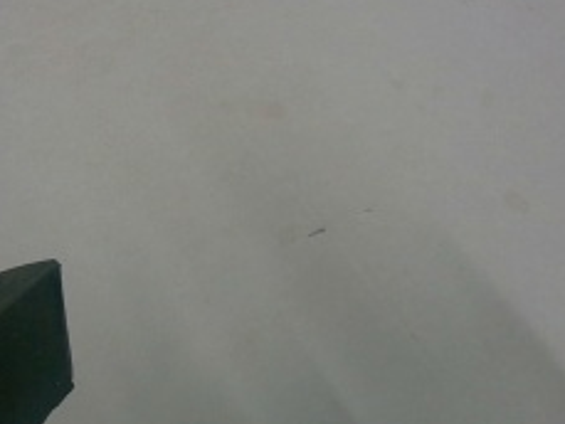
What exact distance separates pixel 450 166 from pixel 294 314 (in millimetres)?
79

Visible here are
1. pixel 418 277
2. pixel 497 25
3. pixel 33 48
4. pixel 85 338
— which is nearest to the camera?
pixel 85 338

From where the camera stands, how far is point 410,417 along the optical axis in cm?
14.7

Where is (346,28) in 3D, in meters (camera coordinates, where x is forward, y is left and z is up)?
(0.219, -0.026, 0.073)

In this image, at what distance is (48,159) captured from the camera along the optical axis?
0.574 feet

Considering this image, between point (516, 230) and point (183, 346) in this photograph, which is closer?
point (183, 346)

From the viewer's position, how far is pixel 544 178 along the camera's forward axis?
7.57 inches

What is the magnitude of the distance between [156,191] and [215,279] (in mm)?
36

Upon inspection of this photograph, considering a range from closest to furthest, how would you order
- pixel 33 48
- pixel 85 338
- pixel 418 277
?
1. pixel 85 338
2. pixel 418 277
3. pixel 33 48

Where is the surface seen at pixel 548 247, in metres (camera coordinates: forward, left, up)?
(0.178, -0.089, -0.012)

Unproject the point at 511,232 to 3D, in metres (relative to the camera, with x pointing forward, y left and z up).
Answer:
(0.180, -0.077, -0.007)

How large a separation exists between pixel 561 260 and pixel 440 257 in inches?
1.64

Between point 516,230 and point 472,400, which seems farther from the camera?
point 516,230

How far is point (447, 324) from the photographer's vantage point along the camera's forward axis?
161mm

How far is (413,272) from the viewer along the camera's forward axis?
0.169 metres

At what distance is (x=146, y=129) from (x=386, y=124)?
85 mm

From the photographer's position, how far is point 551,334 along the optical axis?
16.3cm

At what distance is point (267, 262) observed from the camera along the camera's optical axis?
0.541 ft

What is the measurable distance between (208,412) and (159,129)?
0.096 meters

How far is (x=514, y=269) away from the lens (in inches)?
6.81

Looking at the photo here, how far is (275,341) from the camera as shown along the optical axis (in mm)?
153

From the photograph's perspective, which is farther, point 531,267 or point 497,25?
point 497,25

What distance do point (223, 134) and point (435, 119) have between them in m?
0.078
